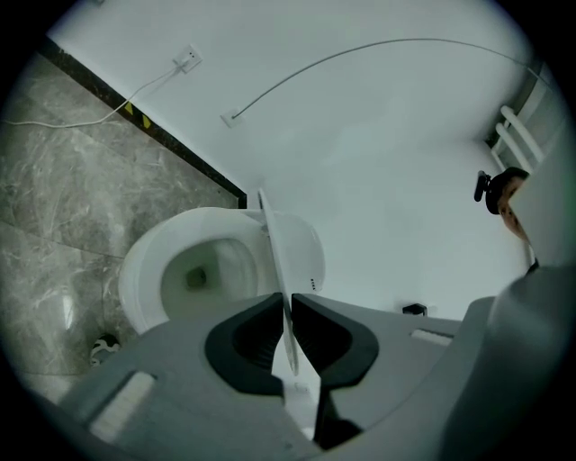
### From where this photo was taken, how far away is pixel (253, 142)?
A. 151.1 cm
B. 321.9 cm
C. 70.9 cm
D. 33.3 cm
C.

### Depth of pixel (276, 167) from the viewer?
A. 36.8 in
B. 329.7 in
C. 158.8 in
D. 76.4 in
A.

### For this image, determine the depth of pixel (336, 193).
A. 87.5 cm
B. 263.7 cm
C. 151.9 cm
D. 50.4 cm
A.

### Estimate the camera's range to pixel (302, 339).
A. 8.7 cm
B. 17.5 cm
A.

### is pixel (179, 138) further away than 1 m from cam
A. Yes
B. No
B.

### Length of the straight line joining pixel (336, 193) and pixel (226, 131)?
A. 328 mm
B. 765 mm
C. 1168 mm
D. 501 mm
B.

